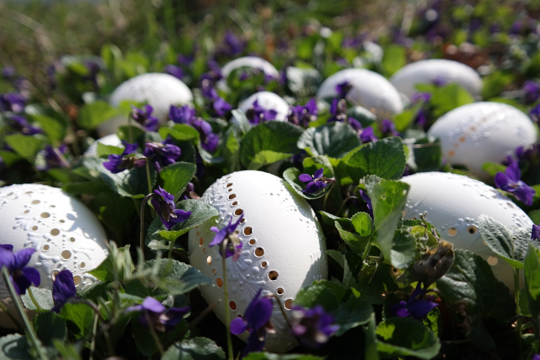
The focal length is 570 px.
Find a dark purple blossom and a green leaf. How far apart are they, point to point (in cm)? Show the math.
Dark purple blossom: pixel (158, 314), depth ~ 20.4 cm
Green leaf: pixel (477, 294), depth ~ 23.1 cm
Difference in the image plane ~ 12.5 cm
Depth difference = 23.1 - 20.4 = 2.7 cm
Straight-line distance = sqrt(difference in the image plane**2 + depth difference**2) = sqrt(12.5**2 + 2.7**2) = 12.8 cm
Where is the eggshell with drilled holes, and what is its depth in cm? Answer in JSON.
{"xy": [263, 246], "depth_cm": 23.3}
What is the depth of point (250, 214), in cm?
24.0
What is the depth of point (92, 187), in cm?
29.0
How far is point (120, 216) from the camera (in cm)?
28.7
